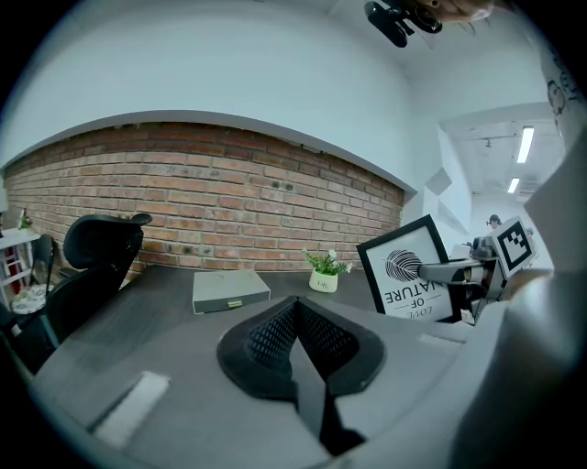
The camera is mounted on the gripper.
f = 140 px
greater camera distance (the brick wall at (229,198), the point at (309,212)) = point at (309,212)
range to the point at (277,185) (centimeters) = 64.2
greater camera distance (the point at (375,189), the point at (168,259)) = point at (375,189)
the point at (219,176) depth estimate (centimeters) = 54.4
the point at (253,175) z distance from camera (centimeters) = 59.6
